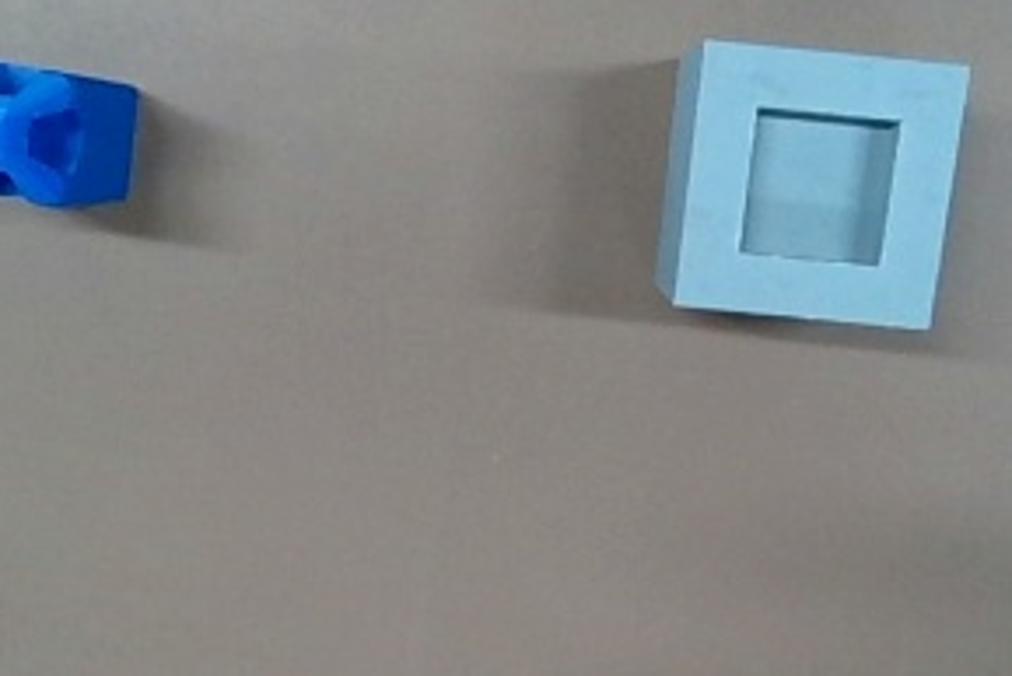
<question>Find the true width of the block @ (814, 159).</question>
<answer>It's about 0.10 m across.</answer>
